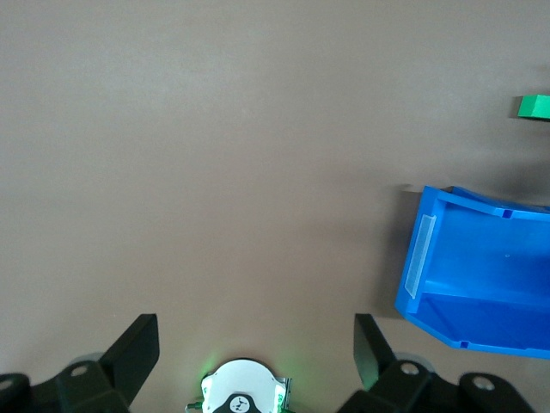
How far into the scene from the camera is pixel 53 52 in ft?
1.909

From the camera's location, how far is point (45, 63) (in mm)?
587

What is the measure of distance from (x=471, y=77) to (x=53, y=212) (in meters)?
0.822

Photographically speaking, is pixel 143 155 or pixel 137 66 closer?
pixel 137 66

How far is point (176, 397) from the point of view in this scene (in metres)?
0.778

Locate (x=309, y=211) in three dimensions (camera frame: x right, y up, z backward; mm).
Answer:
(62, -2, -643)

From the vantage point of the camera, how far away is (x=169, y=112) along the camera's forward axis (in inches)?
23.72

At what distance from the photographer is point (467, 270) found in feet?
2.198

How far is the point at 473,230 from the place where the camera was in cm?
64.6

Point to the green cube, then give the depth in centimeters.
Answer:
[534, 107], 55.5 centimeters

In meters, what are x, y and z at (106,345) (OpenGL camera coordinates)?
(-0.387, -0.305, -0.745)

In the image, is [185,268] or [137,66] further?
[185,268]

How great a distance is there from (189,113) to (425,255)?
0.491 metres

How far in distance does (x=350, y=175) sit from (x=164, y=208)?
364 millimetres

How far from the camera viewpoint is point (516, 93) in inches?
22.54

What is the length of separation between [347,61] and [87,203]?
560 millimetres

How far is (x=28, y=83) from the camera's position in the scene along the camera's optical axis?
0.597 metres

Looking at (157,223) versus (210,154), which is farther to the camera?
(157,223)
